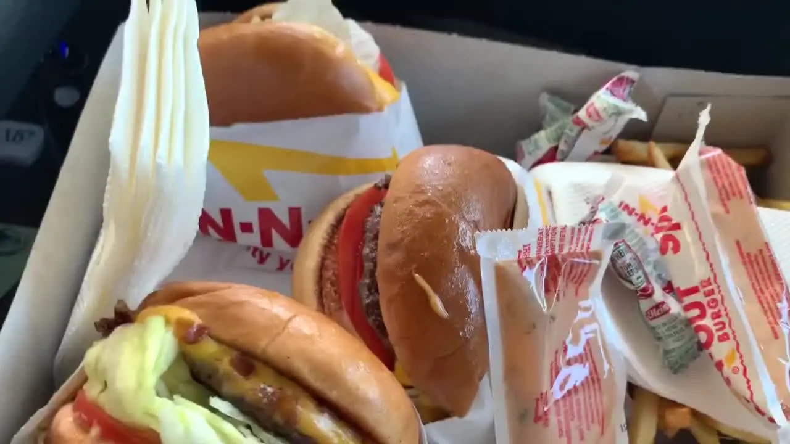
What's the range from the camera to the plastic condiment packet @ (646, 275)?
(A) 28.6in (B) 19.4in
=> (B)
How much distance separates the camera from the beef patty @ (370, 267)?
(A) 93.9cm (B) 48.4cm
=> (B)
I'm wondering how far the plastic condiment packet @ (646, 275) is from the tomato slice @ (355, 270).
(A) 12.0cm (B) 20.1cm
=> (A)
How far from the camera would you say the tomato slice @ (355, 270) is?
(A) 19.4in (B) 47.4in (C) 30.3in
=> (A)
